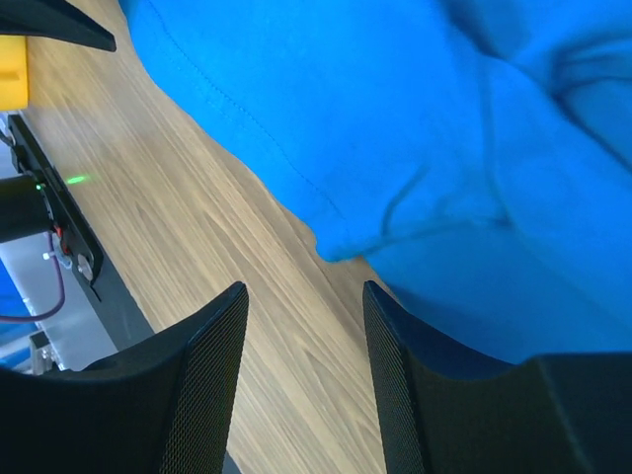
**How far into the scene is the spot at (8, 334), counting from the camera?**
It's roughly 1553 millimeters from the lens.

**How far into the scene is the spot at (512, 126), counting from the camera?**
It's roughly 89 millimeters from the lens.

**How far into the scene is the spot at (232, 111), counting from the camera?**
It's roughly 150 millimeters from the lens.

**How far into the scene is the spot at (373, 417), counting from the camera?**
It's roughly 191 millimeters from the lens.

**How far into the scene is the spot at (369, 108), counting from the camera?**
It's roughly 115 millimeters from the lens.

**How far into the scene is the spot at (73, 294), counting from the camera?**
It's roughly 501 millimeters from the lens.

